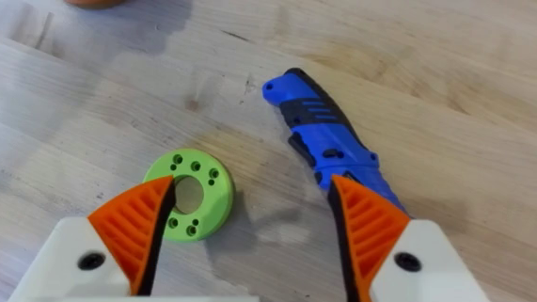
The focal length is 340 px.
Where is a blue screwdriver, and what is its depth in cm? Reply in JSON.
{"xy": [325, 135], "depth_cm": 28.8}
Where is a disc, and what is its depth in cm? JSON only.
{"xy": [189, 196], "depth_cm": 33.5}
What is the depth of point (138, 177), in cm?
35.2
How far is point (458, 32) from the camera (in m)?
0.324
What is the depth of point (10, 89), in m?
0.387
